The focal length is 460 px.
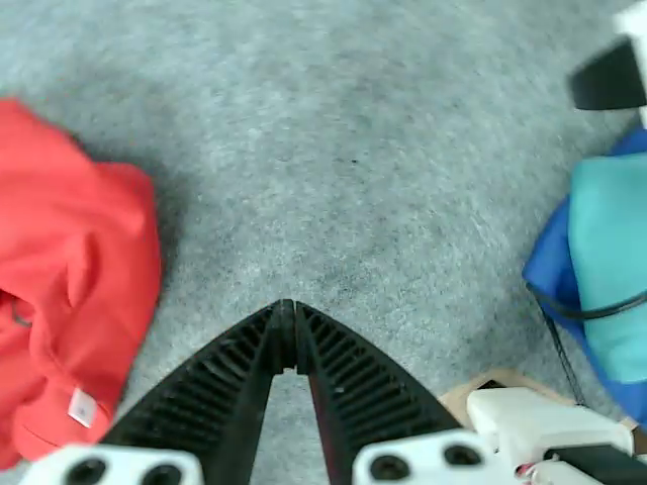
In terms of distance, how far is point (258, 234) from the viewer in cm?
30.4

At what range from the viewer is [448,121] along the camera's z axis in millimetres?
316

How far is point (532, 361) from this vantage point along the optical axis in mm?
309

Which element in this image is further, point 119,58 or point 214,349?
point 119,58

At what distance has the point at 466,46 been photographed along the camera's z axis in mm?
320

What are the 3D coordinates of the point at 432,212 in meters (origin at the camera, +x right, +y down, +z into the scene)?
(0.081, -0.018, 0.312)

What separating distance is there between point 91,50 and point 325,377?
0.30m

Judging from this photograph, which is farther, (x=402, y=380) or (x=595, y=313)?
(x=595, y=313)

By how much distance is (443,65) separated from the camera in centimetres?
31.8

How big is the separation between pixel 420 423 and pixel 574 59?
1.091 feet

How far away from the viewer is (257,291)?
0.991 feet

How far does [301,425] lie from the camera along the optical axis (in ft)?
0.98

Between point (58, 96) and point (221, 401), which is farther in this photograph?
point (58, 96)

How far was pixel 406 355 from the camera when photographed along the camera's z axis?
305 millimetres

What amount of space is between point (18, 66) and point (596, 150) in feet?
1.30

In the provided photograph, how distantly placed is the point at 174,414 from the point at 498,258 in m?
0.27

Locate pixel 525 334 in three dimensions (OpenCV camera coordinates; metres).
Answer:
(0.143, 0.064, 0.310)

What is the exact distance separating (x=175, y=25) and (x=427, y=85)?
175 mm

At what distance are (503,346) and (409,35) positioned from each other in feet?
0.73

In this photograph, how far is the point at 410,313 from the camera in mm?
307

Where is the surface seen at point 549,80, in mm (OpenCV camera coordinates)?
(165, -111, 322)
